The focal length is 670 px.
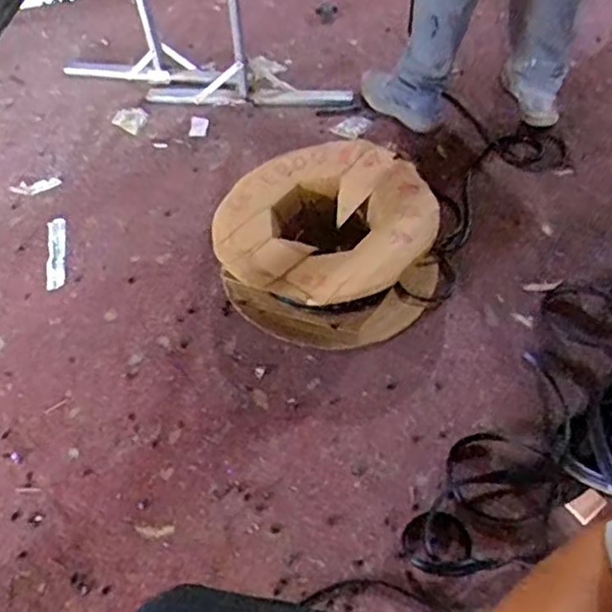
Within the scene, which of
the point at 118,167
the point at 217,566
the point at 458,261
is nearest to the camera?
the point at 217,566

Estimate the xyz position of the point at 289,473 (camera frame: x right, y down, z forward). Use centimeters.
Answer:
(-3.1, 31.7, 125.6)

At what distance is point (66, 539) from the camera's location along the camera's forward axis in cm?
118.6

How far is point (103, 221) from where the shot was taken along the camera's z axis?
1.74 m

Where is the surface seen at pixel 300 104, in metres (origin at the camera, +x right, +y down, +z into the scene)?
(-0.018, -0.616, 2.050)

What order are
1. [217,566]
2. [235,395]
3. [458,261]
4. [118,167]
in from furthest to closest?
1. [118,167]
2. [458,261]
3. [235,395]
4. [217,566]

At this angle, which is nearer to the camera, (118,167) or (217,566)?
(217,566)

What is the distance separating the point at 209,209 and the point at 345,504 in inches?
34.35

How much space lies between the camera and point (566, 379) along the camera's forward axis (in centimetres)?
139.6

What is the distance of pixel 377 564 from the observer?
1.16 metres

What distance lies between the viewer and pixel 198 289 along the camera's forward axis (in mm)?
1564

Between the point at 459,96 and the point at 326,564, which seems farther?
the point at 459,96

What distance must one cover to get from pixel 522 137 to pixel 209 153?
863 millimetres

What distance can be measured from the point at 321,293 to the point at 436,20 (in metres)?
0.81

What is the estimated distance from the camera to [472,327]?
58.33 inches

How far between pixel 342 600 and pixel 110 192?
1210mm

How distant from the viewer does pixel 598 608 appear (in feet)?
1.19

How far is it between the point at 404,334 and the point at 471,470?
0.34 m

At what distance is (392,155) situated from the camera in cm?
159.1

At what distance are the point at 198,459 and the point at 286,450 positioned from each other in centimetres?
17.2

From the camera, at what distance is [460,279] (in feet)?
5.14

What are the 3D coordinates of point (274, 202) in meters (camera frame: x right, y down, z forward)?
(-0.073, -0.239, 1.544)

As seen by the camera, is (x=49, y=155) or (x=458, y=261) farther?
(x=49, y=155)
